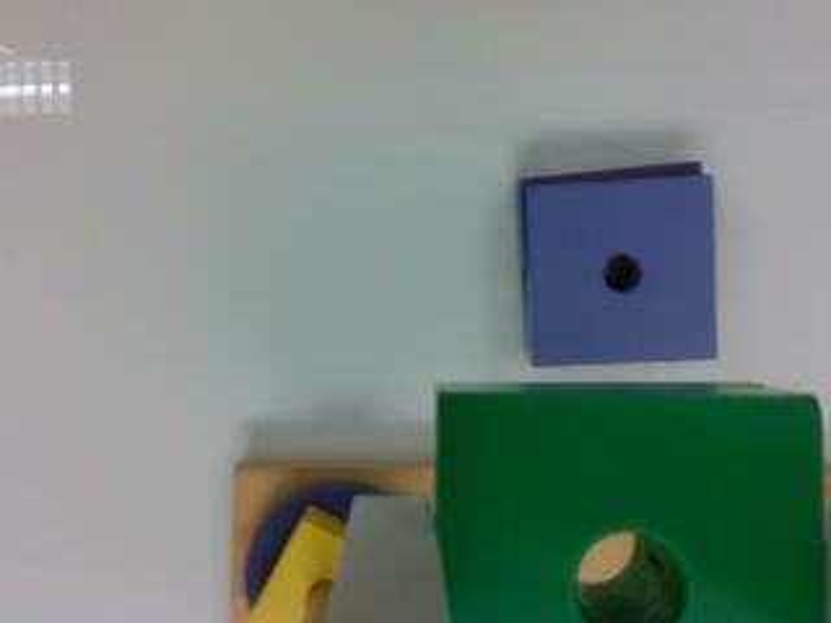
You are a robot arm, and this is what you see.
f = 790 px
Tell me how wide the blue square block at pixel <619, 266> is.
3 inches
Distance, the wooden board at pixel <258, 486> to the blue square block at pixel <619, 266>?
7 inches
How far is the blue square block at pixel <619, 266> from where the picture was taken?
14 inches
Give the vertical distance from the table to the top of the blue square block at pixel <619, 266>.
1 inch
